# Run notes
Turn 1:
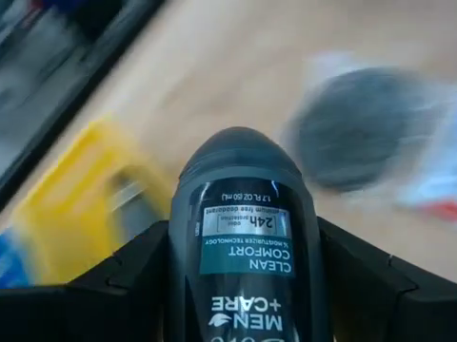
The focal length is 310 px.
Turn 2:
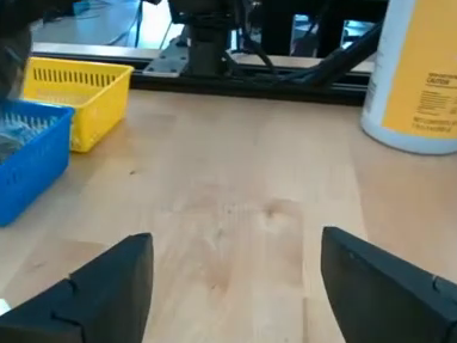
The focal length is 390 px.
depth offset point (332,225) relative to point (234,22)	-17.1 cm
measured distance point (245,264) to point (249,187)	9.2 cm
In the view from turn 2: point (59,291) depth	6.7 cm
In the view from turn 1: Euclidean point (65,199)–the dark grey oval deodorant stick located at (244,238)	25.5 cm
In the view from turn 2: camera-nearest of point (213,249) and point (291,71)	point (213,249)
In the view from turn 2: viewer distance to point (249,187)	34.5 cm
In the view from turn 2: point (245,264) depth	27.0 cm
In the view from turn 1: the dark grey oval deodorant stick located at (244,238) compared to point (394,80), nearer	the dark grey oval deodorant stick located at (244,238)
